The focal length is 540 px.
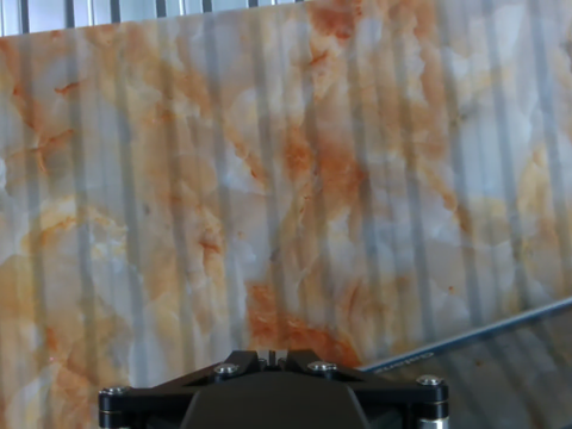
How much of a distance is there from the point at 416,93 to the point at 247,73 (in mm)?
144

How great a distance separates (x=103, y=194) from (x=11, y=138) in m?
0.092

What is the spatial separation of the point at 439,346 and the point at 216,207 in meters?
0.214

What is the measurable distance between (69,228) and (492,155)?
0.359m

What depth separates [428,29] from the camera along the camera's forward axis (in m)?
0.463

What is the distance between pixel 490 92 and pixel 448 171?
76 millimetres

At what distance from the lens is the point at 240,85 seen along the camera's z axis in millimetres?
458

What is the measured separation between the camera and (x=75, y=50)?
1.509 ft

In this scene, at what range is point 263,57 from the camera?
460 mm

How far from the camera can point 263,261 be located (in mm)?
447

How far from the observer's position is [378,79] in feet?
1.507

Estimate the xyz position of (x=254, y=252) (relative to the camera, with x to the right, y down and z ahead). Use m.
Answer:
(-0.026, 0.031, 0.448)

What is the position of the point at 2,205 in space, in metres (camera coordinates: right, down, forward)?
(-0.237, -0.007, 0.449)

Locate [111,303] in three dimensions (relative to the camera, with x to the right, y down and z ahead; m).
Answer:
(-0.145, 0.074, 0.443)

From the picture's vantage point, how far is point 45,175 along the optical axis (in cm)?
45.1

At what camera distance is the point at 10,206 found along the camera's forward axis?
0.449 m

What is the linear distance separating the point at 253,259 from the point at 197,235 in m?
0.051

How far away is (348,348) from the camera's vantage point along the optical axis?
44.2 cm
